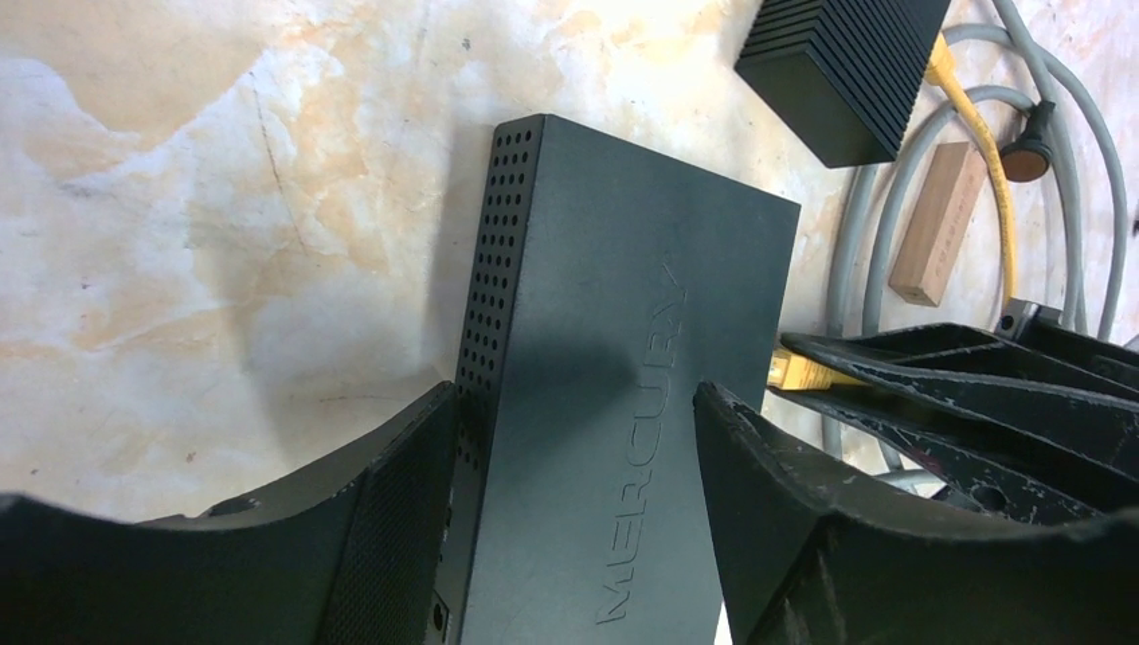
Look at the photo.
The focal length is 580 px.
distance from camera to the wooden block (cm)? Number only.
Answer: 27
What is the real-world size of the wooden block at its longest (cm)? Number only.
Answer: 8
